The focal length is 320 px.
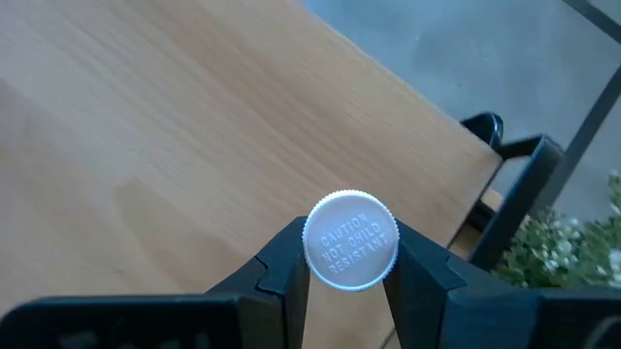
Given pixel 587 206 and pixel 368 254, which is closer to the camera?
pixel 368 254

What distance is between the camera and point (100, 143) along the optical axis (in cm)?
14.3

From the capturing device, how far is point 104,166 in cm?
14.2

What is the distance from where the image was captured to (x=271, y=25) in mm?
158

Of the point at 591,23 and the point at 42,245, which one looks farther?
the point at 591,23

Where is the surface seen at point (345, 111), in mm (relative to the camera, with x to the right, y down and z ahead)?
(15, -32, 158)

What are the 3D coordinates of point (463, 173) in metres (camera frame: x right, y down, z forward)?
(0.075, -0.001, 0.161)

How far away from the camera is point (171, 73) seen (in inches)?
5.90

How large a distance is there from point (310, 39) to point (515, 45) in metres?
1.44

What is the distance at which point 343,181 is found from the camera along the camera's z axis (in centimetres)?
15.5

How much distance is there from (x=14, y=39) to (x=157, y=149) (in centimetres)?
8.2

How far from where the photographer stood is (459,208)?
15.9 cm

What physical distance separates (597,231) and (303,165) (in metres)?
0.14

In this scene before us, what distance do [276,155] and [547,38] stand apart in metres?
1.60

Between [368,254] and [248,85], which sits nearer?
[368,254]

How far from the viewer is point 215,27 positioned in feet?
0.51

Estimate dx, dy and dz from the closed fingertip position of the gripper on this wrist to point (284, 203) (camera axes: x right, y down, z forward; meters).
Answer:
(-0.026, -0.005, 0.042)

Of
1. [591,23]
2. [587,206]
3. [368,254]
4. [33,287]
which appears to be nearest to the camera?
[368,254]

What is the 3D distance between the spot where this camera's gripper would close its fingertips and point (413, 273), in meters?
0.04

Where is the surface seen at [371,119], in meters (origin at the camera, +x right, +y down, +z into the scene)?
(0.027, -0.028, 0.160)

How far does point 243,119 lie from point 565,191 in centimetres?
140.4

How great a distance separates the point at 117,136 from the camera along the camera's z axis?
14.5cm

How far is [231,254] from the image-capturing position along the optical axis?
146 millimetres

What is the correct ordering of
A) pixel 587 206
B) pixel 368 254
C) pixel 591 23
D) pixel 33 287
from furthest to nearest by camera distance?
pixel 591 23
pixel 587 206
pixel 33 287
pixel 368 254

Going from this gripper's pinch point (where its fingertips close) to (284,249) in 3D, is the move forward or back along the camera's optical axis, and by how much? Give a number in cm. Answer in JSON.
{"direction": "back", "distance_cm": 3.1}

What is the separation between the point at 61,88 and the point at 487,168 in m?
0.21

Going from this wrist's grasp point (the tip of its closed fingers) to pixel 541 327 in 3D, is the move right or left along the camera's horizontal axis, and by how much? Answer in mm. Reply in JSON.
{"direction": "right", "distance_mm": 18}
